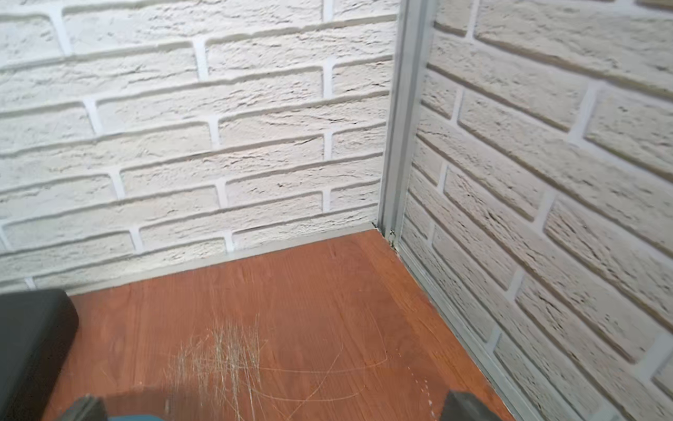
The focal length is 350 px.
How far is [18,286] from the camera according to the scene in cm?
44.7

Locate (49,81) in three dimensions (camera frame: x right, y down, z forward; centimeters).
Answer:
(-32.8, -13.8, 35.9)

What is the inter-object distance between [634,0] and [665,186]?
119mm

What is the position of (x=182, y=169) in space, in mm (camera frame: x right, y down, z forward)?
(-217, -54, 470)

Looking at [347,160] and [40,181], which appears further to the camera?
[347,160]

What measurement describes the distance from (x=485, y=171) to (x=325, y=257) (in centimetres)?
25.1

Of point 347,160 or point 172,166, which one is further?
point 347,160

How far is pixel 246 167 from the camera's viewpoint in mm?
509

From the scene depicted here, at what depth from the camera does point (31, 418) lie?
0.32 meters

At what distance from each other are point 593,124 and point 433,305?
308 millimetres

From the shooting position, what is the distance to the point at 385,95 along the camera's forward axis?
1.788 ft

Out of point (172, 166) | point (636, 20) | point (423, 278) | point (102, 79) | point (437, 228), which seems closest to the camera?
point (636, 20)

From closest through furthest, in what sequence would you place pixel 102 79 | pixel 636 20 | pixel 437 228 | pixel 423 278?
pixel 636 20
pixel 102 79
pixel 437 228
pixel 423 278

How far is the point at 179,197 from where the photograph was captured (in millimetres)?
487

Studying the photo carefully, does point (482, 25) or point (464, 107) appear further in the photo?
point (464, 107)

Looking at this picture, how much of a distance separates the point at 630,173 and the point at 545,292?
5.23 inches

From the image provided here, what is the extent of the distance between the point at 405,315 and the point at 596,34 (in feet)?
1.06

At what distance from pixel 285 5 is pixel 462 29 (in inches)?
8.02

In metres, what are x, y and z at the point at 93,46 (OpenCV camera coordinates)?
(-0.273, -0.173, 0.362)

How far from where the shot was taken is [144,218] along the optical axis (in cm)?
47.9

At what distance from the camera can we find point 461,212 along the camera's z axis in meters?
0.48

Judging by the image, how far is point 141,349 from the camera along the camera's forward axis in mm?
415

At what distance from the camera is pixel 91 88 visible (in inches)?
14.97
